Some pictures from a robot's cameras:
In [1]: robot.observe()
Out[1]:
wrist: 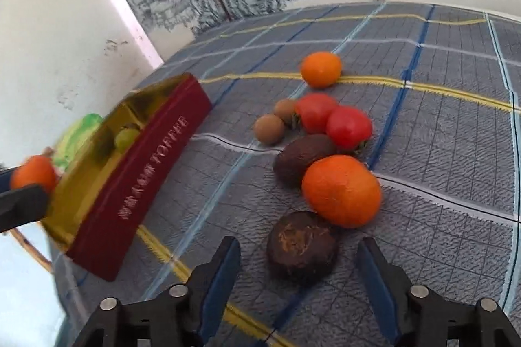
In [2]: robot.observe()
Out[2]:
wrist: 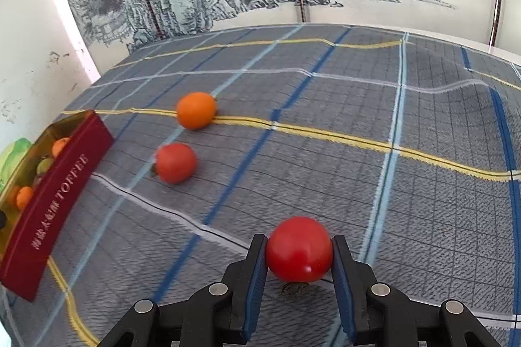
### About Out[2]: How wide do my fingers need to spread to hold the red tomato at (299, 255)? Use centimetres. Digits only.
3.0

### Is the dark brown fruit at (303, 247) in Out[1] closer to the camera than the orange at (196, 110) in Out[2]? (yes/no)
yes

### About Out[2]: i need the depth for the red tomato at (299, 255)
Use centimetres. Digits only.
10.2

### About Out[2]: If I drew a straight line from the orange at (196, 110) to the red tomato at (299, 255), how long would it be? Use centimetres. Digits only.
17.5

